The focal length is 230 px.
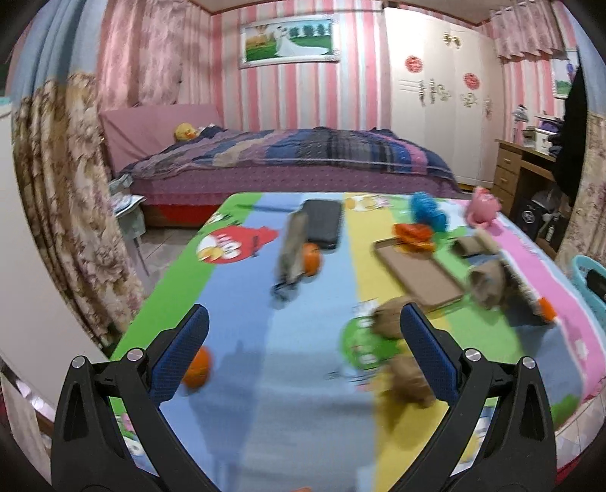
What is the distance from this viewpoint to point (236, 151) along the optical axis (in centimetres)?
124.5

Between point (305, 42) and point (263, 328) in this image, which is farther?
point (305, 42)

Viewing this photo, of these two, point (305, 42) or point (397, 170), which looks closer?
point (397, 170)

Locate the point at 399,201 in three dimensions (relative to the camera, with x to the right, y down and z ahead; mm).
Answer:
(216, -89, 487)

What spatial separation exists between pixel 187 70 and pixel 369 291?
124.52 inches

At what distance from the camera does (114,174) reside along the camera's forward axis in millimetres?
1274

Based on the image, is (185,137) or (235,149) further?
(185,137)

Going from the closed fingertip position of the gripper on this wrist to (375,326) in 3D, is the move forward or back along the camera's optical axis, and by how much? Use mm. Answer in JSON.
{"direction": "forward", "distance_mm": 70}

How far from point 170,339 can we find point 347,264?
0.264 m

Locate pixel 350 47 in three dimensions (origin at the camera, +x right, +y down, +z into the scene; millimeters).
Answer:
(616, -2494, 2197)

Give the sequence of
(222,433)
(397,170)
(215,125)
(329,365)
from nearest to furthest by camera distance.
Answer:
(222,433) < (329,365) < (397,170) < (215,125)

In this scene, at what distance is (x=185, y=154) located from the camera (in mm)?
1346

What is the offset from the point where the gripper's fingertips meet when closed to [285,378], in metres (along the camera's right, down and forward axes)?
(-0.015, 0.081, 0.043)

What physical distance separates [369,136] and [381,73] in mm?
1592

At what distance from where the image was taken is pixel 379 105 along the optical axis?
101.13 inches

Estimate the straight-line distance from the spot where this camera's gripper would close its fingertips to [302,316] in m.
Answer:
0.114

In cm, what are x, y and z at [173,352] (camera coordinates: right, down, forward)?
(-4.8, 4.1, 6.9)

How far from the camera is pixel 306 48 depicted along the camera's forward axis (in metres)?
2.268

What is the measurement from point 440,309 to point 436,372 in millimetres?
196

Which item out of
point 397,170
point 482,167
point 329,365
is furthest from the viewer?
point 482,167

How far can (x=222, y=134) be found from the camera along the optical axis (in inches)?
94.76

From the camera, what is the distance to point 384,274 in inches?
11.39

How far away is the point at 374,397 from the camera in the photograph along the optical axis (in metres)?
0.152

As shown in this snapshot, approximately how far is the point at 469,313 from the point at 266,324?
233 millimetres

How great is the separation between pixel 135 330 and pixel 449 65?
10.197 feet

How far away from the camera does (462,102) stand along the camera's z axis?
6.025 ft

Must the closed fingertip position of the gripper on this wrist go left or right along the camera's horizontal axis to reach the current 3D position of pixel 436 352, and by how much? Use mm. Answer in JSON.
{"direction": "right", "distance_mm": 50}
